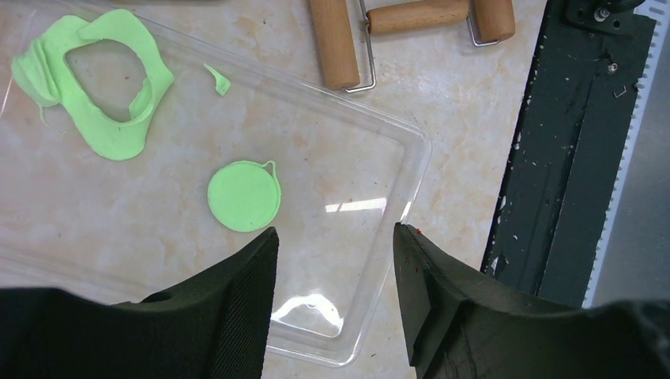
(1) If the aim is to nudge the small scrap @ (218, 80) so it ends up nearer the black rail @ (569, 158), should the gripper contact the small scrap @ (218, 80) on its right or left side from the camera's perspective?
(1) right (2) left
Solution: (2)
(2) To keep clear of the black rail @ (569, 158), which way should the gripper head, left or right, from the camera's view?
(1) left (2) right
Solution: (1)
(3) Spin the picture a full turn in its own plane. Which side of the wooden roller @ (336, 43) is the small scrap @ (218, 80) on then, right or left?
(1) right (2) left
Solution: (2)
